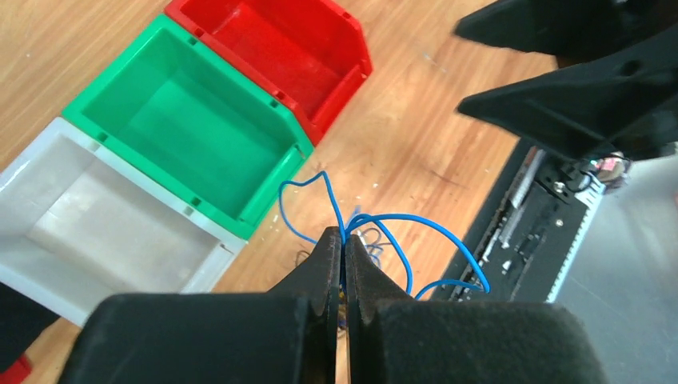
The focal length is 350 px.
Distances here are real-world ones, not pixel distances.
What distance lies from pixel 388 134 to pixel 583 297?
37.1 centimetres

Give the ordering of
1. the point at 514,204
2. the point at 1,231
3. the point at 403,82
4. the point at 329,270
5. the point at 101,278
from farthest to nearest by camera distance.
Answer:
1. the point at 514,204
2. the point at 403,82
3. the point at 101,278
4. the point at 1,231
5. the point at 329,270

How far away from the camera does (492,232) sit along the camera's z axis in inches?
18.45

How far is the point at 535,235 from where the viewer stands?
481 millimetres

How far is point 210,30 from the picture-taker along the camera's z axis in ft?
1.23

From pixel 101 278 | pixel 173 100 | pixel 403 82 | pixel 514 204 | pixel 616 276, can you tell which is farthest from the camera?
pixel 616 276

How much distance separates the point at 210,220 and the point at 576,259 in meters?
0.50

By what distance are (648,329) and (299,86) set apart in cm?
62.5

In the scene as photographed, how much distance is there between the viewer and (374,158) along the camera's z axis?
427 mm

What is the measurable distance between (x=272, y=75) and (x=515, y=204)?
36.5cm

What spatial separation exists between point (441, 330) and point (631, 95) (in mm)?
203

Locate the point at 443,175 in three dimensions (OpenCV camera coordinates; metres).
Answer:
(0.128, -0.026, 0.451)

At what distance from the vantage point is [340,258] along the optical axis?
115 millimetres

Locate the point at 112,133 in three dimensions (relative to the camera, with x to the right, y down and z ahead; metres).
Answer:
(-0.228, -0.061, 0.335)

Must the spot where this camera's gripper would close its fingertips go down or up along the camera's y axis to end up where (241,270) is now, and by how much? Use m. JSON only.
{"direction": "down", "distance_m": 0.062}

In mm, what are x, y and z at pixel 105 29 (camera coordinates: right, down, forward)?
(-251, -174, 356)

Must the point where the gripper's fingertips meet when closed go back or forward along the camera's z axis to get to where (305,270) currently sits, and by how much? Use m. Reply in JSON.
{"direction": "back", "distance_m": 0.051}

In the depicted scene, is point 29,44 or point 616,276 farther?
point 616,276

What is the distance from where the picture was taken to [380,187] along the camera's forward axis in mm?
425

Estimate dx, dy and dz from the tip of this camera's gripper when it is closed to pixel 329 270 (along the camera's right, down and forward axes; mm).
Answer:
(-4, 3, -51)

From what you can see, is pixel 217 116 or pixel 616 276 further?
pixel 616 276

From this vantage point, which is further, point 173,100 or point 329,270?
point 173,100

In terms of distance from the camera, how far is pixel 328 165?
41.0 cm

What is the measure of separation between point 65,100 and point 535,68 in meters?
0.60

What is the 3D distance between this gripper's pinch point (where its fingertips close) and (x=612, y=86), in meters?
0.15

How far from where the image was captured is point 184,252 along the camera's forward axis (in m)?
0.36

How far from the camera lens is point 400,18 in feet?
1.50
